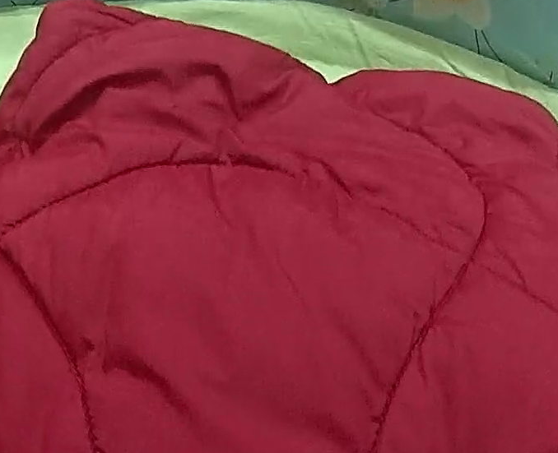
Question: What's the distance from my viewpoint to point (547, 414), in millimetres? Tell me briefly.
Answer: It's roughly 125 millimetres from the lens.

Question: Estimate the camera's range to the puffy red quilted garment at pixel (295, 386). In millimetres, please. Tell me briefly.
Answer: Roughly 123 millimetres.

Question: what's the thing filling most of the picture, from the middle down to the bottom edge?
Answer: a red quilted fabric item

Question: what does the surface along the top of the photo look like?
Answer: pale green fabric, with patterned blue-green behind

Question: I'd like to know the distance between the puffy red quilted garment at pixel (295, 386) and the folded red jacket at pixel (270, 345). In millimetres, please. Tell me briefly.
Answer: That's roughly 12 millimetres.

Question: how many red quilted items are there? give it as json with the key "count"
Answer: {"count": 1}

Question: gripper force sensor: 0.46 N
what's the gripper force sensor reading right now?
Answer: 0.46 N

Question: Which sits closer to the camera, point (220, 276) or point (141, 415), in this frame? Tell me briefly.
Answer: Point (141, 415) is closer.

